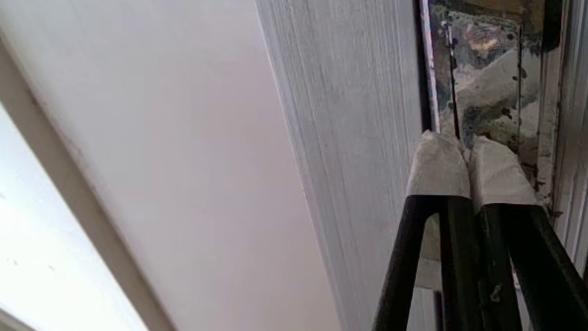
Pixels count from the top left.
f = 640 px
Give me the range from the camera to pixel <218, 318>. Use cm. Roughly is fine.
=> 99 cm
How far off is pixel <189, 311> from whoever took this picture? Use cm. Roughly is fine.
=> 105 cm
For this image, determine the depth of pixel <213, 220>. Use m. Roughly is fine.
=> 0.75 m
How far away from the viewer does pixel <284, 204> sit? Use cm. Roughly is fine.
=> 63 cm
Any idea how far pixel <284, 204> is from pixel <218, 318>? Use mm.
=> 419 mm
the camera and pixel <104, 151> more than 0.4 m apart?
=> yes
